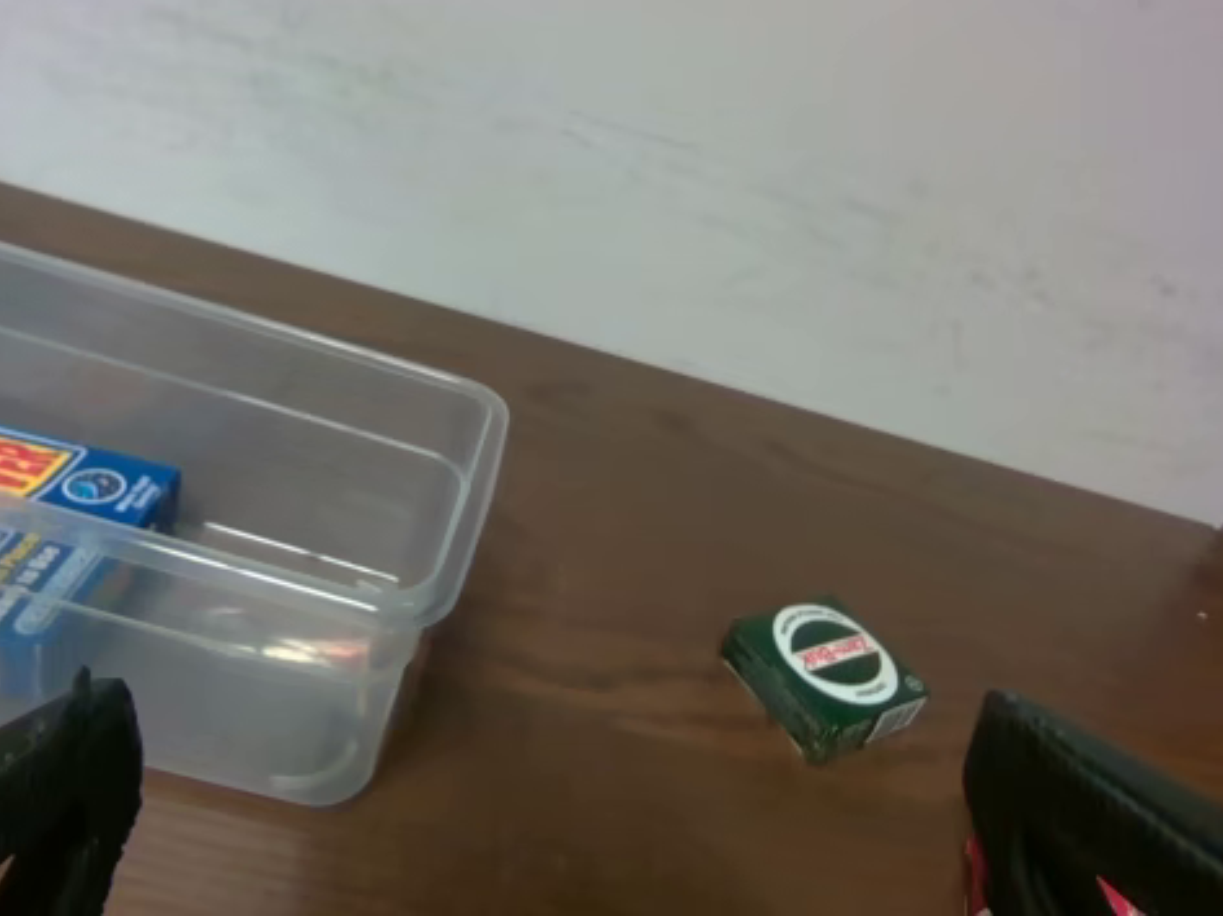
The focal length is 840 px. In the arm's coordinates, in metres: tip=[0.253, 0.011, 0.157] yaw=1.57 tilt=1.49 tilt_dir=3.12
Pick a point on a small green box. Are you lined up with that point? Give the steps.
Small green box: pixel (826, 679)
Going straight down, the gripper lands: below the picture
Error right in the picture ≈ 0.145 m
Error up in the picture ≈ 0.187 m
Picture right, in the arm's axes = (cos(yaw), sin(yaw)) = (cos(1.57), sin(1.57)) = (0.001, 1.000)
Picture up, in the arm's axes = (-sin(yaw), cos(yaw)) = (-1.000, 0.001)
Move = error right × picture right + error up × picture up = 0.145 × (0.001, 1.000) + 0.187 × (-1.000, 0.001) = (-0.187, 0.145) m
Goal = tip + move = (0.253, 0.011) + (-0.187, 0.145) = (0.066, 0.156) m
Distance to move = √((-0.187)² + 0.145²) = 0.237 m
Lined up (within 0.02 m)? 0.237 ≥ 0.02, so no
